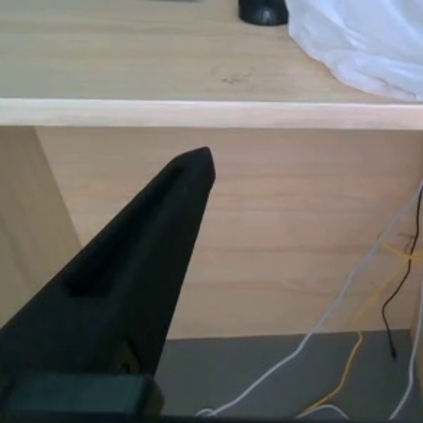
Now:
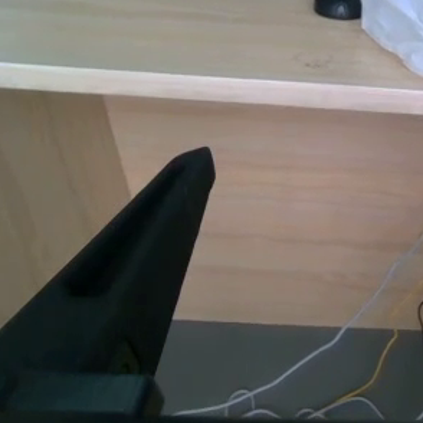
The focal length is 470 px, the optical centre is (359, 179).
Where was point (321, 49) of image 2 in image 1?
[243, 61]
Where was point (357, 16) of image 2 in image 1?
[284, 21]
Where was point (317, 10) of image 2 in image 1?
[241, 17]
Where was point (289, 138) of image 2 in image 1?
[235, 147]
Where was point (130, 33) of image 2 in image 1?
[24, 52]
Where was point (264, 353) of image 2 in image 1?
[226, 368]
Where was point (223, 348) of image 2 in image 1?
[183, 367]
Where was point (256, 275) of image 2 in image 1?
[212, 289]
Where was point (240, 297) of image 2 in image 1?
[198, 312]
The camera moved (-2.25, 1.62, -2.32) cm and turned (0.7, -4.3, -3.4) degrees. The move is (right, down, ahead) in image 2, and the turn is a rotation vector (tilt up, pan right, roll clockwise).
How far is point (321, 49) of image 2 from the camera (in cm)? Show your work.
Match in image 1: (243, 61)
Lens distortion: small
Corrected for the turn = (243, 61) rotated by (-0.7, 4.3, 3.4) degrees = (287, 63)
Parallax in x = 287 − 321 = -34 px
Pixels from centre = 287 − 359 = -72 px
Depth = (focal length × move right − pixels from centre × move ahead) / parallax = (470 × (-2.25) − (-72) × (-2.32)) / (-34) = (-1057.5 − 167.04) / (-34) = -1224.54 / (-34) = 36.0 cm
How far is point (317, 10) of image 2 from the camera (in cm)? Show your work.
Match in image 1: (241, 17)
Lens distortion: small
Corrected for the turn = (241, 17) rotated by (-0.7, 4.3, 3.4) degrees = (288, 20)
Parallax in x = 288 − 317 = -29 px
Pixels from centre = 288 − 359 = -71 px
Depth = (focal length × move right − pixels from centre × move ahead) / parallax = (470 × (-2.25) − (-71) × (-2.32)) / (-29) = (-1057.5 − 164.72) / (-29) = -1222.22 / (-29) = 42.1 cm
